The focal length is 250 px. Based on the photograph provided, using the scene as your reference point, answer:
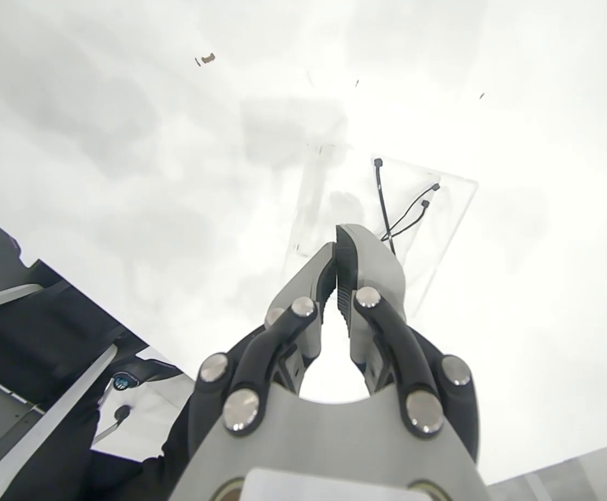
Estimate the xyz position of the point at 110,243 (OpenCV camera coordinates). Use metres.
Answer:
(-0.151, -0.007, 0.218)

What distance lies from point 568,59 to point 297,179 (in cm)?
17.8

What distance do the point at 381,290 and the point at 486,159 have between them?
0.132m

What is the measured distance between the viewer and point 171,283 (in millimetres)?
227

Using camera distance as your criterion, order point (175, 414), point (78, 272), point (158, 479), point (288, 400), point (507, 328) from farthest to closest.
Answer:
point (175, 414) → point (158, 479) → point (78, 272) → point (507, 328) → point (288, 400)

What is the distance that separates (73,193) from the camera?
0.203 m

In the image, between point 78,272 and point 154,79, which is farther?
point 78,272

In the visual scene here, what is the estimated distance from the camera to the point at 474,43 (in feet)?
0.397

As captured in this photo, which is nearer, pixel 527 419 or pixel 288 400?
pixel 288 400

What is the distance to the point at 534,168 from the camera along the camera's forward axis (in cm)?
14.1

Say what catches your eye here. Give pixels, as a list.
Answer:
- clear tray (448, 208)

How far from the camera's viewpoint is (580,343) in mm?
191

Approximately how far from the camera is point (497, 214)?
0.517 ft

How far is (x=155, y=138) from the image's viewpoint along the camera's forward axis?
176 millimetres

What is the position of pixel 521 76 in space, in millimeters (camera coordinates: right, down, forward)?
(131, -104, 123)

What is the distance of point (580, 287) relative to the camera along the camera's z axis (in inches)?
6.67

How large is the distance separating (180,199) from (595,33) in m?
0.280

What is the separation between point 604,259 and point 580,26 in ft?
0.530
